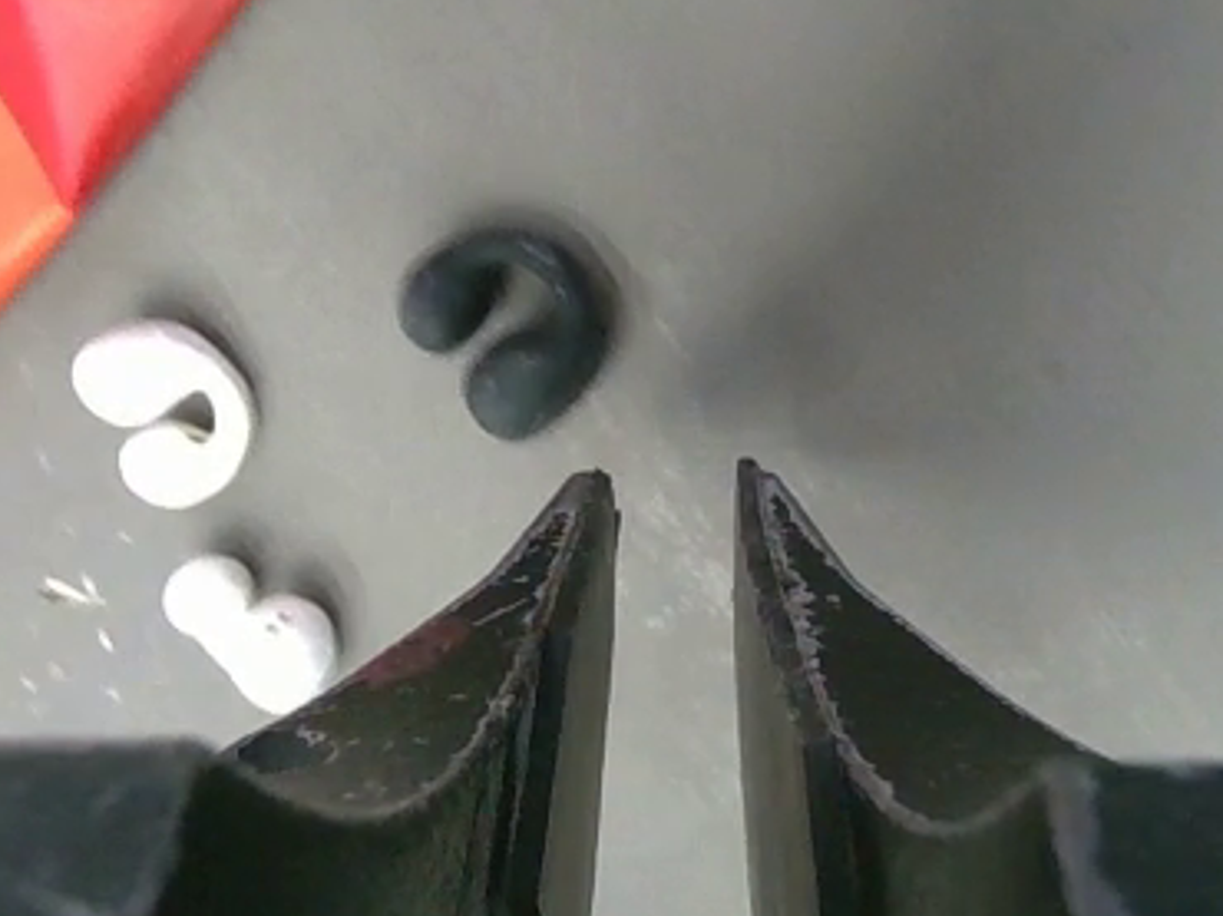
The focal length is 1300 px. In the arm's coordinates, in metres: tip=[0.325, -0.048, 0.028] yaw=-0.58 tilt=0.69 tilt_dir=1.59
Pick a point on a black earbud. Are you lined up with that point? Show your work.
Black earbud: pixel (543, 368)
Where the gripper would land, going straight down: (724, 450)
Error right in the image: about -0.021 m
Error up in the image: about 0.010 m
Image right, in the arm's axes = (cos(yaw), sin(yaw)) = (cos(-0.58), sin(-0.58)) = (0.836, -0.548)
Image up, in the arm's axes = (-sin(yaw), cos(yaw)) = (0.548, 0.836)
Move = error right * image right + error up * image up = -0.021 * (0.836, -0.548) + 0.010 * (0.548, 0.836) = (-0.012, 0.020) m
New position = tip + move = (0.325, -0.048) + (-0.012, 0.020) = (0.313, -0.028) m
Length of the move = sqrt((-0.012)^2 + 0.020^2) = 0.023 m
Lined up (within 0.02 m)? 0.023 >= 0.02, so no
